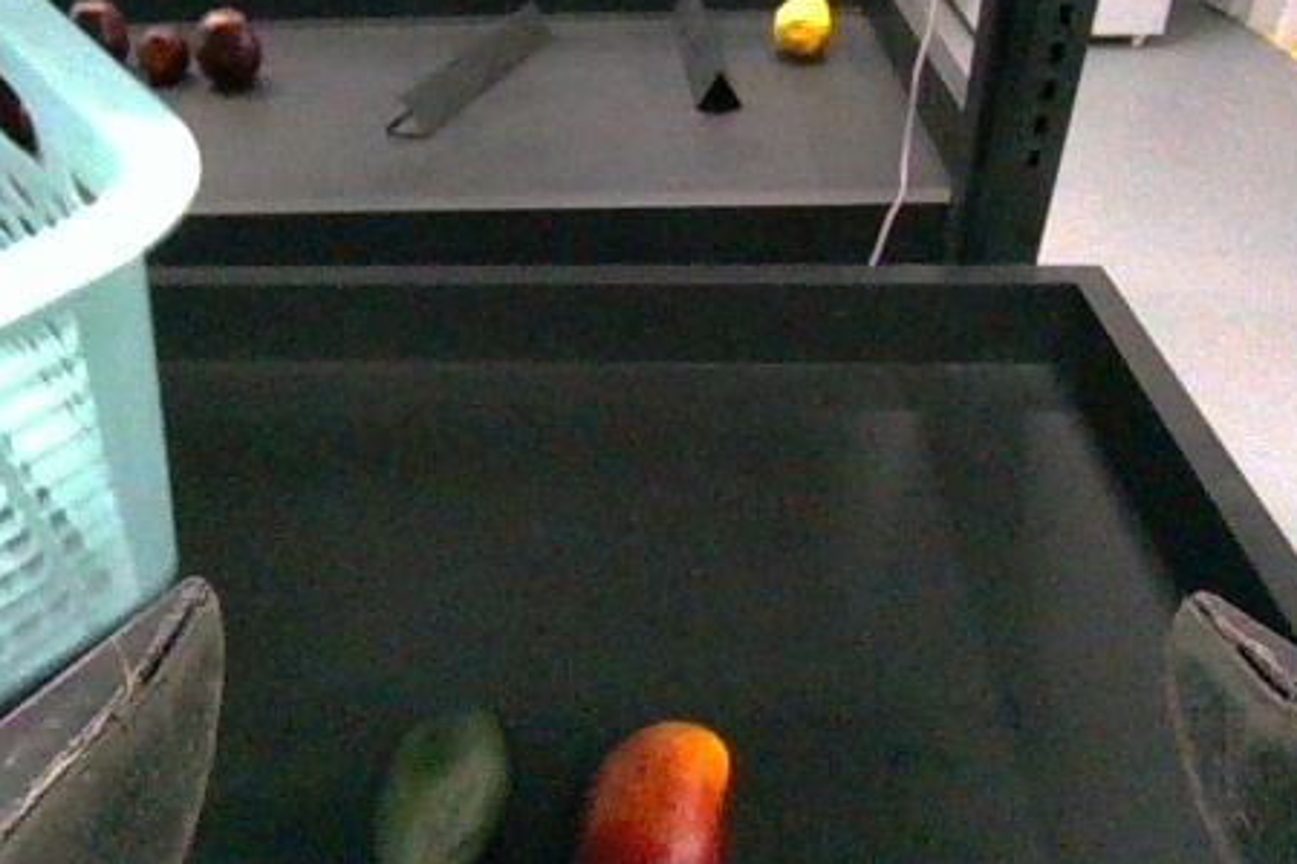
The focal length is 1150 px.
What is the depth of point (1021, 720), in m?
0.577
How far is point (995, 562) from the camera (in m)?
0.675
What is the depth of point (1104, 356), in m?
0.766
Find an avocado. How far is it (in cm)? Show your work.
Pixel: (440, 813)
Edge pixels: (378, 796), (493, 834)
Size in the image = sqrt((493 - 378)^2 + (834 - 796)^2) = 121 px
Physical size ≈ 5.3 cm
Depth = focal length * physical size / size in the image = 1150 * 5.3 / 121 = 50.4 cm
